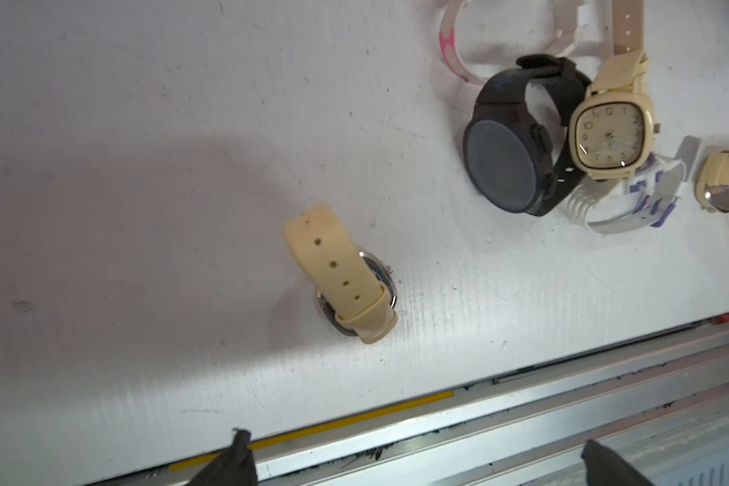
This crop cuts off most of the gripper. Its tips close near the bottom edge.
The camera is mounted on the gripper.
What is the depth value of the metal rail? A rough figure will do.
21 cm.
how much sideways and how much vertical for the gripper to target the cream-strapped watch
A rough figure will do.
Left: 2 cm, then up: 4 cm.
How far must I push the gripper forward so the fingertips line up with the cream-strapped watch? A rough figure will do.
2 cm.
